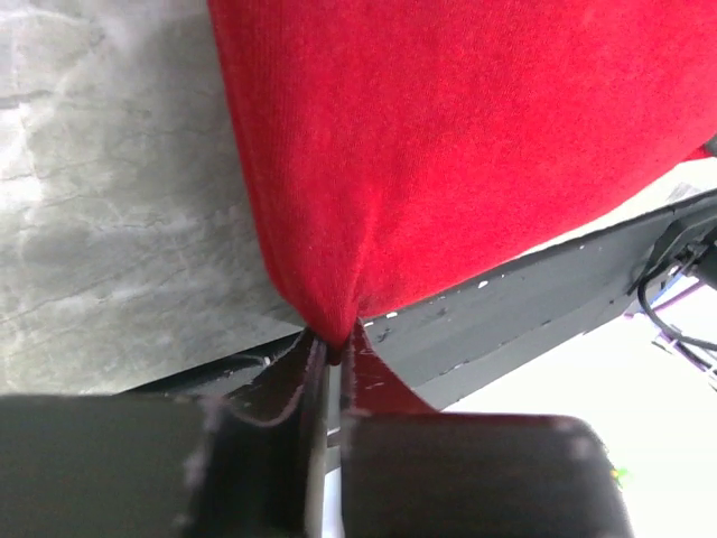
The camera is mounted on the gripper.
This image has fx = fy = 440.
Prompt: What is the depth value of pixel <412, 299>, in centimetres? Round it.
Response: 16 cm

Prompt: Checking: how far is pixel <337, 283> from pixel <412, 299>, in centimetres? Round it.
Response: 5 cm

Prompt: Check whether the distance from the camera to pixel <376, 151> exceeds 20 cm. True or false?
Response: false

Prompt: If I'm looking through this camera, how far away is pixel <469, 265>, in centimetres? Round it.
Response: 16 cm

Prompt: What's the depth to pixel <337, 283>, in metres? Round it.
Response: 0.12 m

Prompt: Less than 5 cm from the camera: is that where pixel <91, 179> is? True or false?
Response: false

